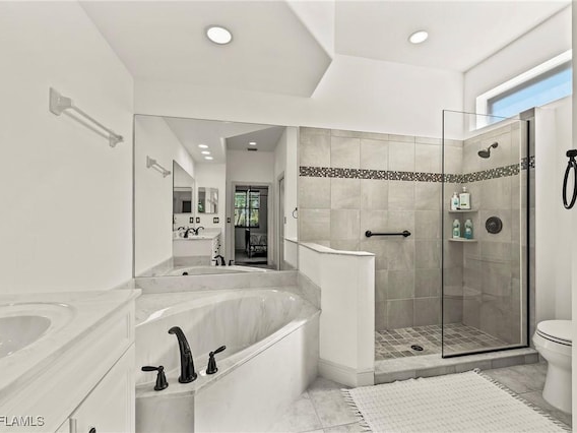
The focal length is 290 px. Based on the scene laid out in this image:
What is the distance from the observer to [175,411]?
1184 mm

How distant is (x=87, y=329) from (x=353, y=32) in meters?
2.77

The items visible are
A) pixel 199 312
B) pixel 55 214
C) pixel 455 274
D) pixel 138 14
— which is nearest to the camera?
pixel 55 214

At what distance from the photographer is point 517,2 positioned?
83.3 inches

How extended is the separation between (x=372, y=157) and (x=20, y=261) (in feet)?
8.62

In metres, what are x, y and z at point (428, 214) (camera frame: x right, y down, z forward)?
(1.43, -0.02, 2.97)

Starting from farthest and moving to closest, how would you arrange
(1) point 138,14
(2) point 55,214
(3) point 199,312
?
1. (3) point 199,312
2. (1) point 138,14
3. (2) point 55,214

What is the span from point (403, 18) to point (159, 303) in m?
2.90

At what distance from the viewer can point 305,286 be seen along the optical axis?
2428 millimetres

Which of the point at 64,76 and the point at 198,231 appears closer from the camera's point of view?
the point at 64,76

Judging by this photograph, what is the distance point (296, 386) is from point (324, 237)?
1.32m

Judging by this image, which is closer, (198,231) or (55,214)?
(55,214)

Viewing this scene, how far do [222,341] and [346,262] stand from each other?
1.08 m

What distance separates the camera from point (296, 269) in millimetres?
2696

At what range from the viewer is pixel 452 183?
101 inches

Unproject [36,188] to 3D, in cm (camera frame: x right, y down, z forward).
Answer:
(-106, -12, 128)

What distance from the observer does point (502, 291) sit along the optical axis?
2453 mm

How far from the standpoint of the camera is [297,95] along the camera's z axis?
2.66 metres

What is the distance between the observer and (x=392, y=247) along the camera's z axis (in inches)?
114

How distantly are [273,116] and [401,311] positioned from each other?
224 centimetres

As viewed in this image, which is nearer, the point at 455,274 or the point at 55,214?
the point at 55,214

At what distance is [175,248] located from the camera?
2.56 metres

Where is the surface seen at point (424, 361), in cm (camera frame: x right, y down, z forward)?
(101, 107, 215)
